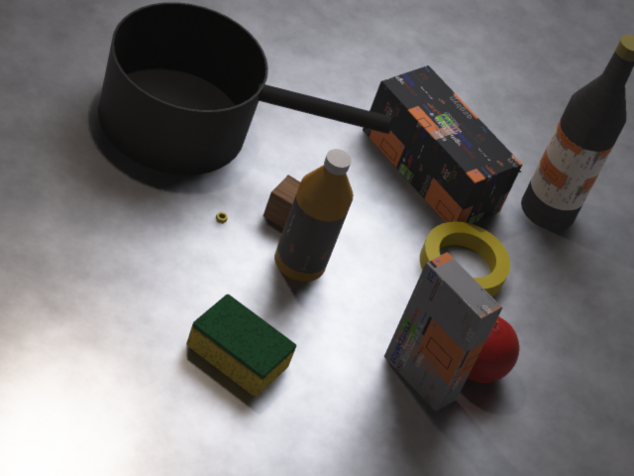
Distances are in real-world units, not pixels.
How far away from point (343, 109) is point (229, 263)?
0.239 metres

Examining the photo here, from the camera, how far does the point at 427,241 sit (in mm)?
2348

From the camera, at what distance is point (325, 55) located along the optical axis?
2.580 m

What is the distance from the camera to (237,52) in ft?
7.931

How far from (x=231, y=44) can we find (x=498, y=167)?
381 mm

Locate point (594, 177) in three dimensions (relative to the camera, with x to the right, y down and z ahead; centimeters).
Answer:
(35.8, -7.8, 239.9)

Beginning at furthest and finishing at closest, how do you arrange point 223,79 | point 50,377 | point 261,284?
point 223,79
point 261,284
point 50,377

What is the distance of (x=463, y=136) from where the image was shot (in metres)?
2.397

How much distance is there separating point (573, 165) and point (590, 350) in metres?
0.238

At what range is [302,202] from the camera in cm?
220.1

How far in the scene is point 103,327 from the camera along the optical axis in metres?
2.150

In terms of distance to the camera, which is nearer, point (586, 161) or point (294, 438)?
point (294, 438)

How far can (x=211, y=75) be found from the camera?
246.6 cm

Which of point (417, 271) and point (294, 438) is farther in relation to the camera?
point (417, 271)

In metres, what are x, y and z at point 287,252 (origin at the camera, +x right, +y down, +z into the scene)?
(-0.035, 0.017, 2.257)

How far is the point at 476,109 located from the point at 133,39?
501 millimetres

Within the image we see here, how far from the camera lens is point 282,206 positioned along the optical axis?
2309 millimetres
